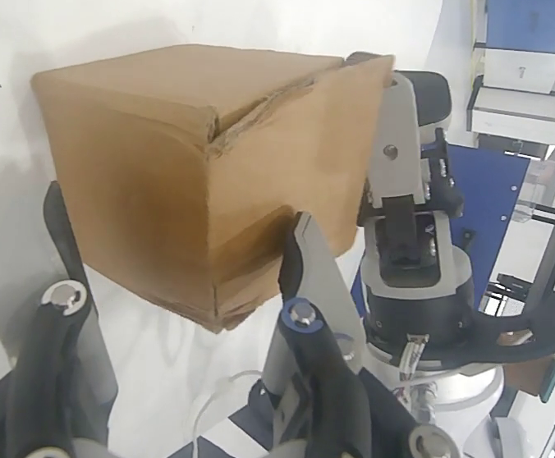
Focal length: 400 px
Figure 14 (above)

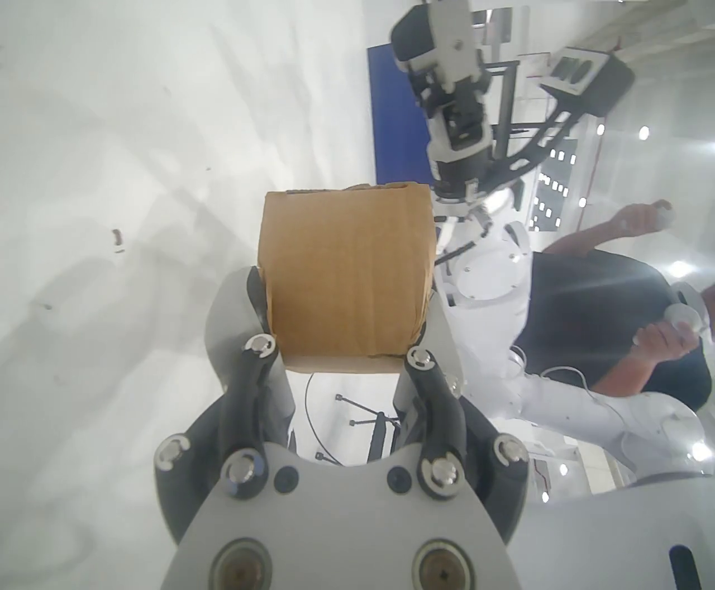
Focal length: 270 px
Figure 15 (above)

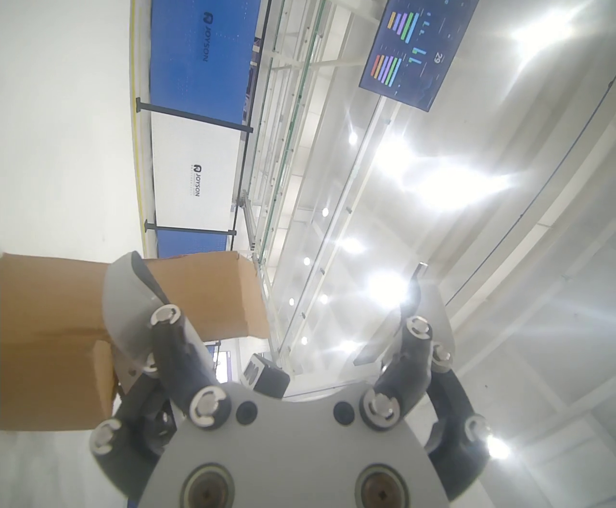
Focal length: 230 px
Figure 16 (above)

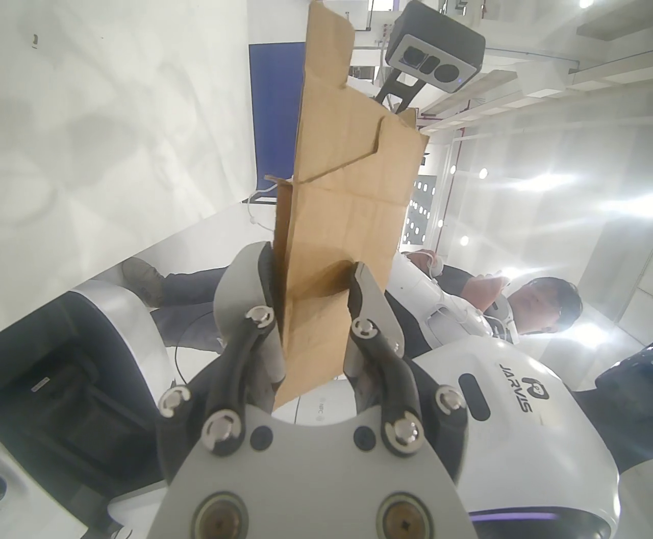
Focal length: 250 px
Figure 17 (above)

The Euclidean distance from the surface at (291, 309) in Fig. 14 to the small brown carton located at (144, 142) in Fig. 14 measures 2.3 inches.
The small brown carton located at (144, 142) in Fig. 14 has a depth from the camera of 4.0 inches.
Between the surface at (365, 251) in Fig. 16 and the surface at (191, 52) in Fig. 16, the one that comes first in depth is the surface at (191, 52) in Fig. 16.
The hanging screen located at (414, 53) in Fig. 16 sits 95.1 inches from the camera.
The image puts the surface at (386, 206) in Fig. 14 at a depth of 6.9 inches.
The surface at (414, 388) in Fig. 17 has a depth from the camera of 2.7 inches.
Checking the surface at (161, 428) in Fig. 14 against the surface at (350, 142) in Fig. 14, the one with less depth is the surface at (350, 142) in Fig. 14.
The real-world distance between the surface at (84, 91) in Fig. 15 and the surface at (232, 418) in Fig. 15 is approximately 6.1 inches.
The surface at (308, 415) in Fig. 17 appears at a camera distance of 15.2 inches.
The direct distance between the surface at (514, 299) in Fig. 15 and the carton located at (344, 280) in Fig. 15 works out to 11.4 inches.
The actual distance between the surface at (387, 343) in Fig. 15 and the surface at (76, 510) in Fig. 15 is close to 6.7 inches.
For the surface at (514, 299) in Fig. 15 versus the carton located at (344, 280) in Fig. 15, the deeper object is the surface at (514, 299) in Fig. 15.
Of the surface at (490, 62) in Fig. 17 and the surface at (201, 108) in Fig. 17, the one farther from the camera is the surface at (490, 62) in Fig. 17.
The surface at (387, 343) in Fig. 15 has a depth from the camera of 4.3 inches.
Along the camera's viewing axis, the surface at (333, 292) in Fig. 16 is 262.2 inches out.
